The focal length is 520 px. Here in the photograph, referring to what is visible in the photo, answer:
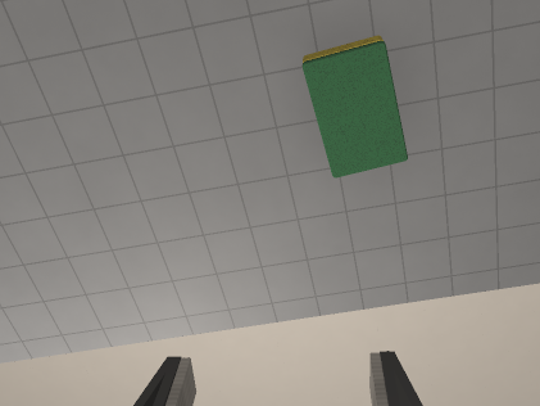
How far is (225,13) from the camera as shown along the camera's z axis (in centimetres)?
38.1

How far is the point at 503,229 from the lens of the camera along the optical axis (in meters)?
0.445

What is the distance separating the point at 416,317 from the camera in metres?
1.411

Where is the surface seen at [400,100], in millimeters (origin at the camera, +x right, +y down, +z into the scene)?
(103, -80, 400)

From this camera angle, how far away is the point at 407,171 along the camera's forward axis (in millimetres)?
427

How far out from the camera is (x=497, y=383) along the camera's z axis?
150.5cm

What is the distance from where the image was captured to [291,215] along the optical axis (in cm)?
45.4

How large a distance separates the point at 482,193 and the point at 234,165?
0.213m

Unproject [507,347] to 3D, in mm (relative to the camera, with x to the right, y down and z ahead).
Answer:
(686, 417, 1438)

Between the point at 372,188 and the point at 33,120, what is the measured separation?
0.280 m

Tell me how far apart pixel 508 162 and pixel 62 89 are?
0.362 meters

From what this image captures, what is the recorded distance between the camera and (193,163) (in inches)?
17.27

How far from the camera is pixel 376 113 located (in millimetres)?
378

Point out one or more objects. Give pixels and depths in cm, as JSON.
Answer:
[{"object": "sponge", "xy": [355, 105], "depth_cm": 37.7}]
